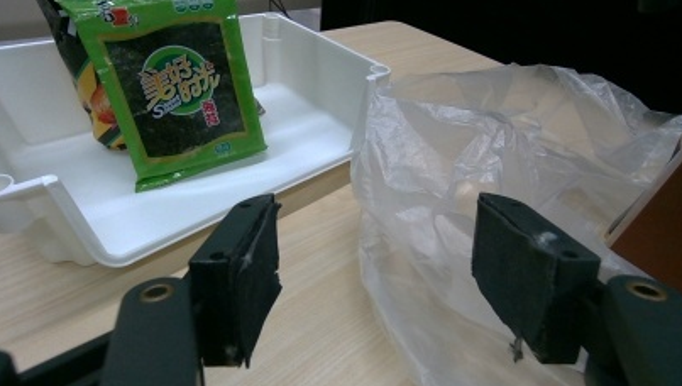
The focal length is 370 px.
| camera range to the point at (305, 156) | 35.0 centimetres |
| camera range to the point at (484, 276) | 9.5 centimetres |
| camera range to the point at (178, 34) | 26.9 centimetres |
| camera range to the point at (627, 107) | 30.0 centimetres |
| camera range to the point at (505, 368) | 20.3 centimetres |
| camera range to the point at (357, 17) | 145.4 centimetres |
